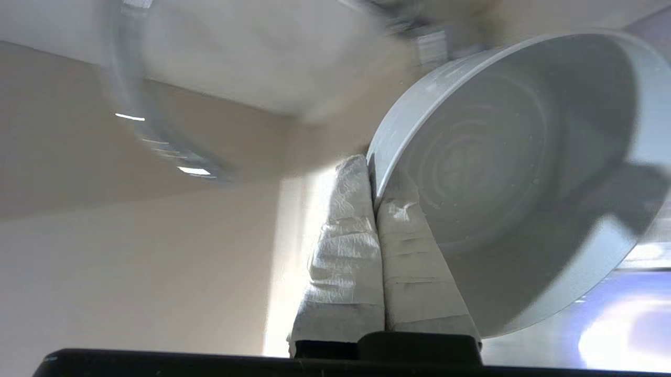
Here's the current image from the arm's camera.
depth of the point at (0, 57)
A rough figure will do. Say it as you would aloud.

Twenty inches

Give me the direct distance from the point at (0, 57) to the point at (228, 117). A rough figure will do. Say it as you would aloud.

Fourteen inches

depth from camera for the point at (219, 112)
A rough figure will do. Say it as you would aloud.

Twenty-seven inches

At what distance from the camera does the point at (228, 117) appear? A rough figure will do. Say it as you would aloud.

Twenty-seven inches

